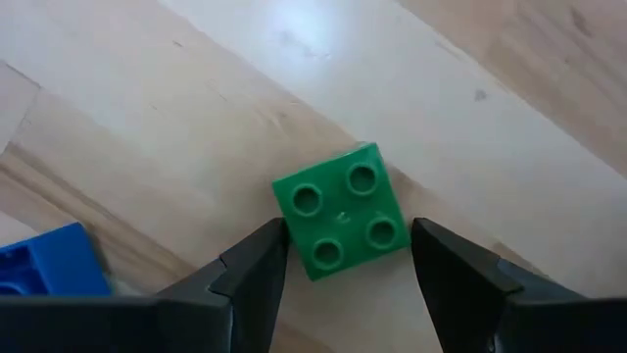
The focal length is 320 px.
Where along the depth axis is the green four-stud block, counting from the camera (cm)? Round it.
Its depth is about 10 cm.
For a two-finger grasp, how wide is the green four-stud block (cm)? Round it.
I'd say 3 cm.
